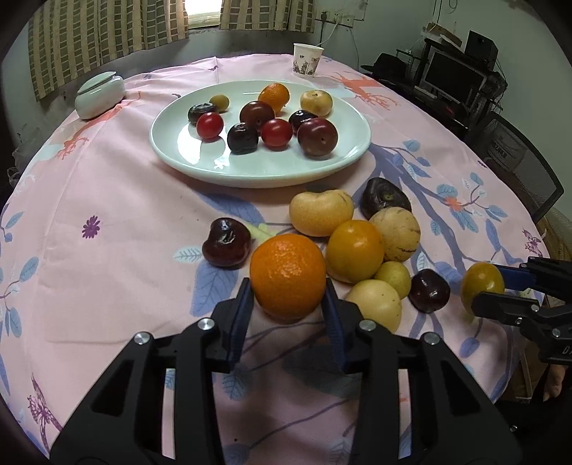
After turning this image a quarter turn clockwise, is the striped melon above or below the bright orange at [288, 275]?
Below.
With a horizontal ruler's zero at the left edge of the photo, which has the smaller reading, the bright orange at [288, 275] or the striped melon?
The bright orange.
In a depth map coloured red for near and blue for far, would the striped melon be bluer than the paper cup?
No.
Would an on-camera flash light the paper cup more strongly than the bright orange at [288, 275]?
No.
